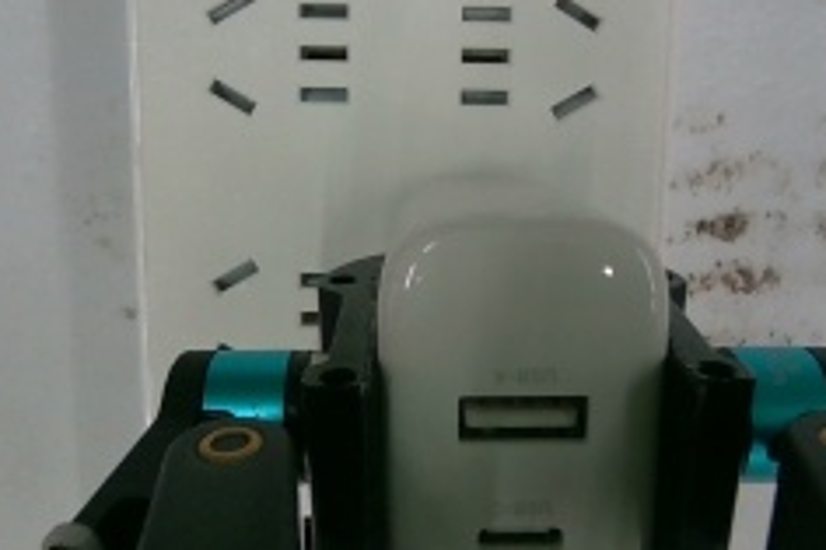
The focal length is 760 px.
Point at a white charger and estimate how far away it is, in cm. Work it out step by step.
Position in the image: (523, 320)
Edge pixels: (390, 441), (656, 441)
Apparent span = 656 - 390 = 266 px
True span ≈ 2.8 cm
Distance = focal length × true span / apparent span = 760 × 2.8 / 266 = 8.0 cm
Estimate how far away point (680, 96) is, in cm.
14.9
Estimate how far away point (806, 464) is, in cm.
6.8
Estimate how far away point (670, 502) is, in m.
0.082
